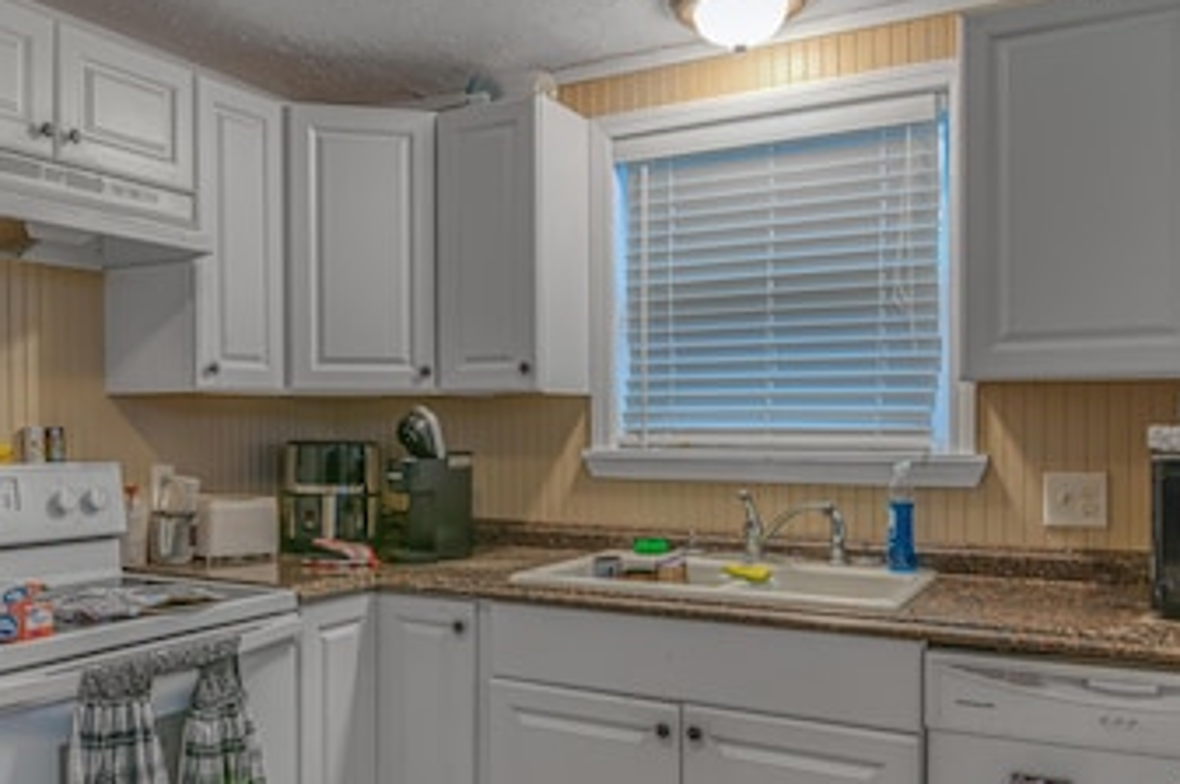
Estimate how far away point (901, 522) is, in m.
2.529
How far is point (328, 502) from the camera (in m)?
3.023
